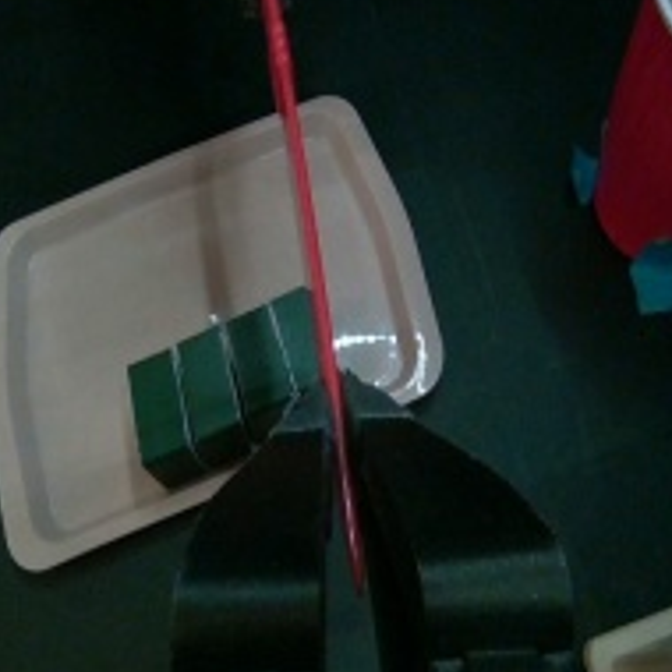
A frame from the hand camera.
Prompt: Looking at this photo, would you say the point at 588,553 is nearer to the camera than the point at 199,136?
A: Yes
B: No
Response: A: Yes

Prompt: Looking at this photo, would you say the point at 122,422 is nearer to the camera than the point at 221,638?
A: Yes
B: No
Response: B: No

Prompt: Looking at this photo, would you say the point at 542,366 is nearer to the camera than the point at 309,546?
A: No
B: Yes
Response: A: No

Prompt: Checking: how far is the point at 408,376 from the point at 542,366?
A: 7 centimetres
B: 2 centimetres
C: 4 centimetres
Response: A: 7 centimetres

